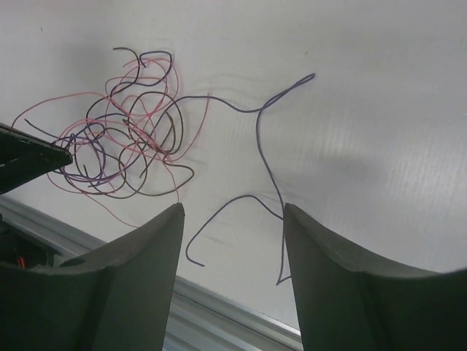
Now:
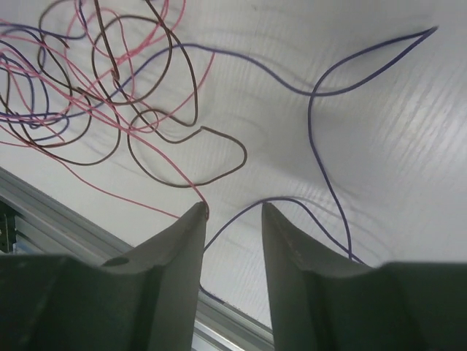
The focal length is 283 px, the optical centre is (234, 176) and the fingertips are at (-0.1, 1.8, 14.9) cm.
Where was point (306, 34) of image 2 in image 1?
[250, 85]
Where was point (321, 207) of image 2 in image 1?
[269, 197]
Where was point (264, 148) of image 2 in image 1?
[230, 160]
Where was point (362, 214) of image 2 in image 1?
[295, 197]
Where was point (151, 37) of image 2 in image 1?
[161, 103]
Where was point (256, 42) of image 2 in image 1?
[223, 92]
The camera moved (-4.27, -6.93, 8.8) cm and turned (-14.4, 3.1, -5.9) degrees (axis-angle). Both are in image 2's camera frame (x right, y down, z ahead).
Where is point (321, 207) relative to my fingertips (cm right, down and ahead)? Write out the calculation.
In image 1: (269, 197)
Lens distortion: small
Without the rotation = (269, 197) rotated by (14.4, -3.1, 5.9) degrees = (255, 128)
Disparity in y = 128 − 207 = -79 px
Pixels from centre = 128 − 176 = -48 px
Depth = (focal length × move down − pixels from centre × move ahead) ÷ disparity = (283 × (-6.93) − (-48) × 8.8) ÷ (-79) = (-1961.19 − (-422.4)) ÷ (-79) = -1538.79 ÷ (-79) = 19.5 cm
Right of the camera = (x − centre x) × depth ÷ focal length = (321 − 234) × 19.5 ÷ 283 = 6.0 cm
Down from the camera = (y − centre y) × depth ÷ focal length = (207 − 176) × 19.5 ÷ 283 = 2.1 cm
From the fingertips = (right, down, depth) − fingertips = (6.0, 2.1, 19.5) − (-0.1, 1.8, 14.9) = (6.1, 0.3, 4.6) cm
Between the fingers? no
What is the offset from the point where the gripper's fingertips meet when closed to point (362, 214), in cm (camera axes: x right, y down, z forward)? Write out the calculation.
In image 1: (295, 197)
Lens distortion: small
Without the rotation = (295, 197) rotated by (14.4, -3.1, 5.9) degrees = (281, 131)
Disparity in y = 131 − 214 = -83 px
Pixels from centre = 131 − 176 = -45 px
Depth = (focal length × move down − pixels from centre × move ahead) ÷ disparity = (283 × (-6.93) − (-45) × 8.8) ÷ (-83) = (-1961.19 − (-396)) ÷ (-83) = -1565.19 ÷ (-83) = 18.9 cm
Right of the camera = (x − centre x) × depth ÷ focal length = (362 − 234) × 18.9 ÷ 283 = 8.5 cm
Down from the camera = (y − centre y) × depth ÷ focal length = (214 − 176) × 18.9 ÷ 283 = 2.5 cm
From the fingertips = (right, down, depth) − fingertips = (8.5, 2.5, 18.9) − (-0.1, 1.8, 14.9) = (8.6, 0.7, 4.0) cm
Between the fingers? no
